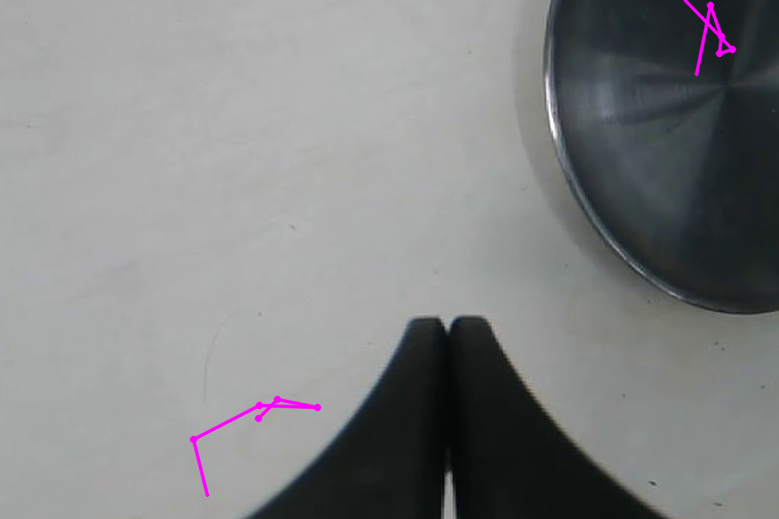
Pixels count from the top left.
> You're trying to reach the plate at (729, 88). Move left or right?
right
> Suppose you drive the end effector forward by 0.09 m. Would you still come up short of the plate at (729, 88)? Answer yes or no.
yes
